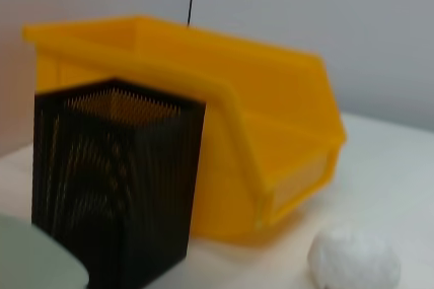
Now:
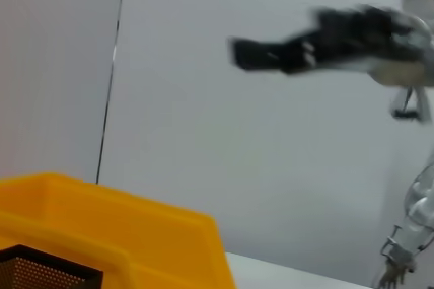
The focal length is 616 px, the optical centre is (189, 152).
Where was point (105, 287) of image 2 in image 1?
[208, 120]
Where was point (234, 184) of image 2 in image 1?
[336, 35]
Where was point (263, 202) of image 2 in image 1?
[367, 54]
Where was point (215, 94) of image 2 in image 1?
out of view
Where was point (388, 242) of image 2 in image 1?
out of view
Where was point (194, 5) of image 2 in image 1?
out of view
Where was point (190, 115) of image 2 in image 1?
out of view
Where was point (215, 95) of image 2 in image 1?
out of view
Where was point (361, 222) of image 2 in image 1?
out of view
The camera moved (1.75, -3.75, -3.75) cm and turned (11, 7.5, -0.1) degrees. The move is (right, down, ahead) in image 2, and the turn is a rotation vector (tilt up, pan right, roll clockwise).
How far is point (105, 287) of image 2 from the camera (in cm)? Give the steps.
Match in image 1: (208, 120)
Lens distortion: small
Corrected for the turn = (208, 120) rotated by (-11, -7.5, 0.1) degrees = (127, 239)
Disparity in y = 239 - 287 = -48 px
Pixels from centre = 239 - 152 = 87 px
Depth = (focal length * move down - pixels from centre * move ahead) / disparity = (616 * (-3.75) - 87 * (-3.75)) / (-48) = (-2310 - (-326.25)) / (-48) = -1983.75 / (-48) = 41.3 cm
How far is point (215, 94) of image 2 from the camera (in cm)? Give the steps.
Match in image 1: out of view, so can't triangulate
Estimated depth: about 83.8 cm
